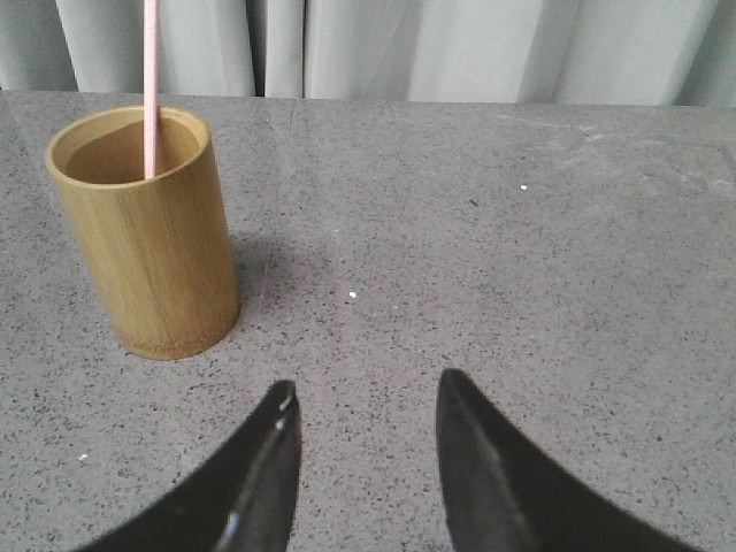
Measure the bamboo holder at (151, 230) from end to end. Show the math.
True size ≈ 14.6 cm
Opposite edges: (113, 110), (207, 346)
Apparent size = √((207 - 113)² + (346 - 110)²) = 254 px
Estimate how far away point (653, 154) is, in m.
0.554
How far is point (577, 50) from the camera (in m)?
0.621
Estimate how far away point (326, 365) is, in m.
0.349
